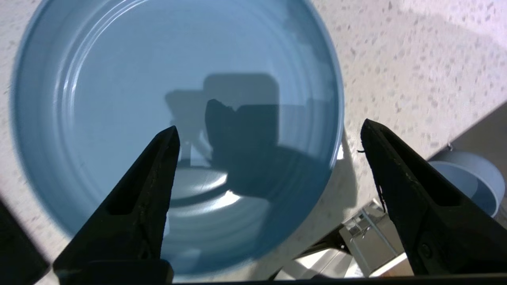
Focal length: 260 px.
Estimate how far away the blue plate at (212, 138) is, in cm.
16.9
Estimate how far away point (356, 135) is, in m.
0.165
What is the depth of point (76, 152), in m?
0.185
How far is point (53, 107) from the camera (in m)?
0.182
